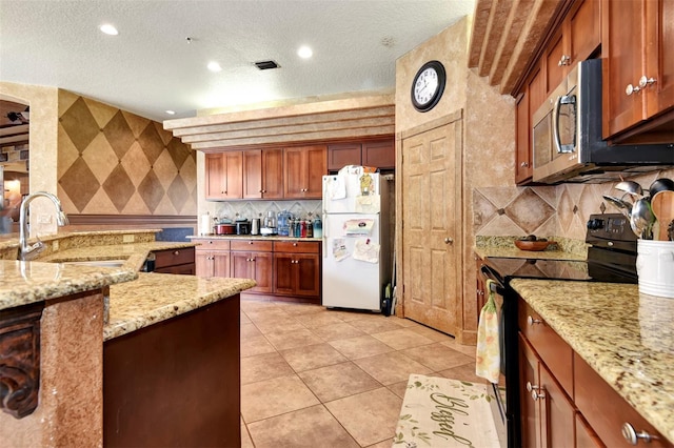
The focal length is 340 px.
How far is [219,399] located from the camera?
1133 mm

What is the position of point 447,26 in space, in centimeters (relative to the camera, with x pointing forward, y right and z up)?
(296, 97, 174)

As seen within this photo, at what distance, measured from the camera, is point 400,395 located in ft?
6.77

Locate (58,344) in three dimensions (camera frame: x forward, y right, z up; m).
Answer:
(0.65, -0.53, -0.23)

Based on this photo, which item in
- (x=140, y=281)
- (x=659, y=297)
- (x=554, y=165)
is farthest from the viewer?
(x=554, y=165)

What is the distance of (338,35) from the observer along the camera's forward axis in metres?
3.07

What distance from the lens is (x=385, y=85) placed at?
165 inches

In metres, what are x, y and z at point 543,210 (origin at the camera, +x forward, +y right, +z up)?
(2.70, 1.66, 0.11)

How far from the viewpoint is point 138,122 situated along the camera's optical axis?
540cm

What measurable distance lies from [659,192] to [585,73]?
19.7 inches

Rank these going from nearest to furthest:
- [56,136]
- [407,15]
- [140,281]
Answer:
1. [140,281]
2. [407,15]
3. [56,136]

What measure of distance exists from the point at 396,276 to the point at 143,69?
3673 millimetres

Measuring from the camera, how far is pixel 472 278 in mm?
2857

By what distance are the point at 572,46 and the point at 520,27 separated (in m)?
0.50

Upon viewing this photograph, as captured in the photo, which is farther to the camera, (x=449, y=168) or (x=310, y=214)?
(x=310, y=214)

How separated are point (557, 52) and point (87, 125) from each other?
5407 mm

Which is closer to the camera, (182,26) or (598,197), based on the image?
(598,197)

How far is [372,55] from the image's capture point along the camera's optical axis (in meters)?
3.45

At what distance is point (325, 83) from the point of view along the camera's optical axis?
4.16 meters

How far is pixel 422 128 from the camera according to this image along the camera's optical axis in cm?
329

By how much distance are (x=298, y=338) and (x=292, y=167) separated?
2418 mm

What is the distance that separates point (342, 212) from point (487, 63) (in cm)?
203
